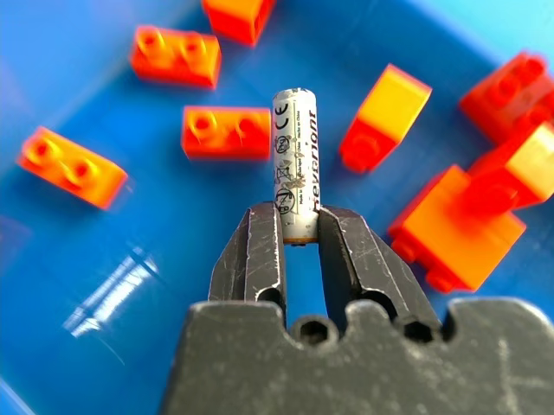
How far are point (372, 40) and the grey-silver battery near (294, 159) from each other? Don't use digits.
Seven centimetres.
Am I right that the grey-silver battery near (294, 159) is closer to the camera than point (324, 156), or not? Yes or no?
Yes.
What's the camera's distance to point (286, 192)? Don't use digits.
Ten centimetres.
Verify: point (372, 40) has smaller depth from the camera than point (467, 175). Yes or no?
No.
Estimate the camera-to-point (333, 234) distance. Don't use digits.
Nine centimetres.
